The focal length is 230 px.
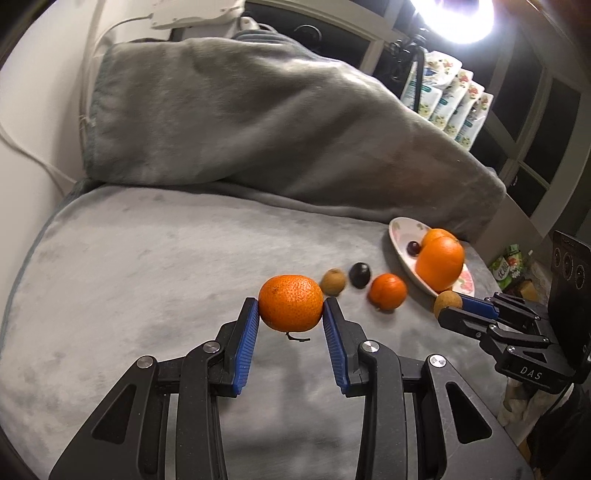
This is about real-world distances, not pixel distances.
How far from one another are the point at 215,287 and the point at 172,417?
0.383 ft

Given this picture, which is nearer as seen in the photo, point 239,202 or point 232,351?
point 232,351

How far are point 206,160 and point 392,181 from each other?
0.877 feet

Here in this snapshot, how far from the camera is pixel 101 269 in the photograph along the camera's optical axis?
154 millimetres

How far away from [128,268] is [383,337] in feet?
0.832

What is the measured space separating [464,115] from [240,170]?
585 millimetres

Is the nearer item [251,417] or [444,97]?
[251,417]

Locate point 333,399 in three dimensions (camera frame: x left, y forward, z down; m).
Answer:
(-0.033, 0.144, 0.119)

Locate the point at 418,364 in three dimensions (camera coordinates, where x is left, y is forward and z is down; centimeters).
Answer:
(-5.0, 7.0, 4.6)

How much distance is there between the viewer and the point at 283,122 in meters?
0.229

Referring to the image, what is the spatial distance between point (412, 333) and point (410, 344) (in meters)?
0.015

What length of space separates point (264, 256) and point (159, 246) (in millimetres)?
109

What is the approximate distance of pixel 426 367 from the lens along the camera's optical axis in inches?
2.52

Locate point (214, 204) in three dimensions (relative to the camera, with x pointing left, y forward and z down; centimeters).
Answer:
(9.4, 26.6, -5.1)

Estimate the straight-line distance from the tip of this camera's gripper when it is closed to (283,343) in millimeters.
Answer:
60

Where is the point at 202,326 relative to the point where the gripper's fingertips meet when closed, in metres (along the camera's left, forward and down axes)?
(0.069, 0.029, 0.028)

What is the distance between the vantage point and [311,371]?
159 mm

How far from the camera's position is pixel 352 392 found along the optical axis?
6.6 centimetres

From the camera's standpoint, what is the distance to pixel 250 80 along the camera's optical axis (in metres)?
0.188

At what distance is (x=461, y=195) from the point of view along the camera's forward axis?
1.190 feet

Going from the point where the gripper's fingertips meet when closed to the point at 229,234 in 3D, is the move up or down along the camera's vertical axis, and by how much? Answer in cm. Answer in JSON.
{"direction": "up", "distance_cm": 4.6}

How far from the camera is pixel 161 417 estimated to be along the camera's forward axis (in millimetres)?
51

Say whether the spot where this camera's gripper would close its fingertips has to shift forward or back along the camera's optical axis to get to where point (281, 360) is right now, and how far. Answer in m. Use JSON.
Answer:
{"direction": "forward", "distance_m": 0.029}

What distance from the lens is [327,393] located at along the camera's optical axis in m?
0.147

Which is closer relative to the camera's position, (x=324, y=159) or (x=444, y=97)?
(x=324, y=159)

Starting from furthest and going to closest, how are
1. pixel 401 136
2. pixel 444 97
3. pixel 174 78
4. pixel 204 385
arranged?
pixel 444 97 > pixel 401 136 > pixel 174 78 > pixel 204 385

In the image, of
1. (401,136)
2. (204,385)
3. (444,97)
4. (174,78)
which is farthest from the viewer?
(444,97)
